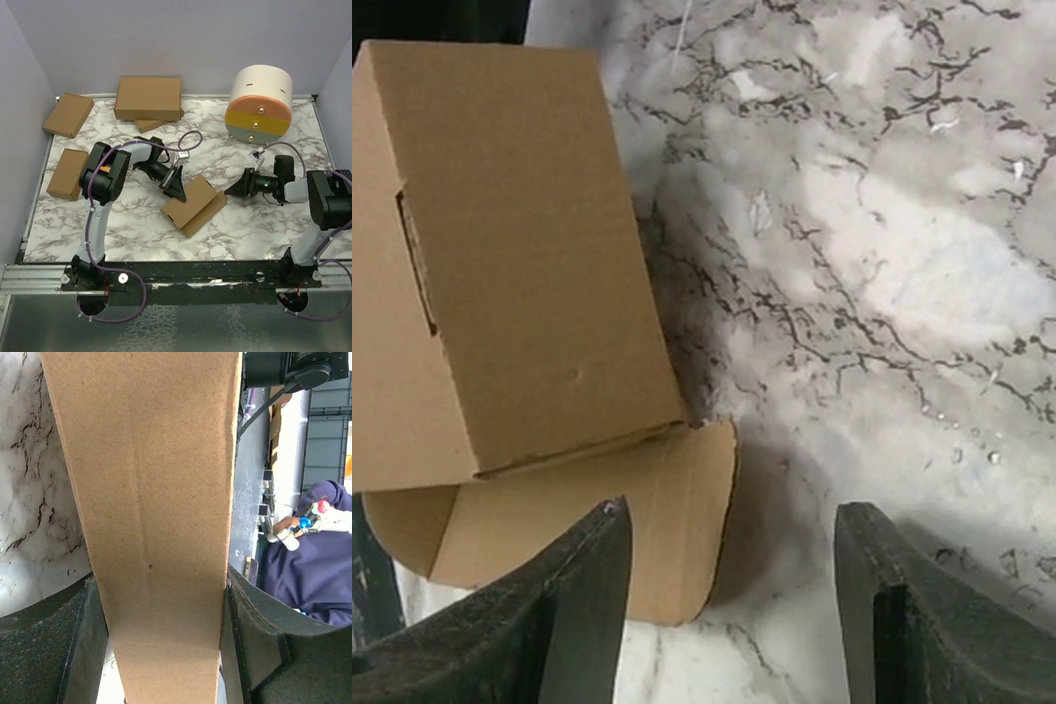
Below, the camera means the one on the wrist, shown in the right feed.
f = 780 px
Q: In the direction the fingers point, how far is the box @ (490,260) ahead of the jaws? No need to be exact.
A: 5 centimeters.
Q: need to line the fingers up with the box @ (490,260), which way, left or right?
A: Left.
